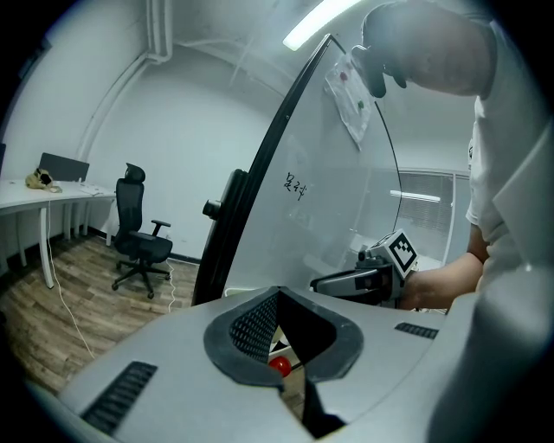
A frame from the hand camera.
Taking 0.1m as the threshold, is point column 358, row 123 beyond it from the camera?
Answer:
Yep
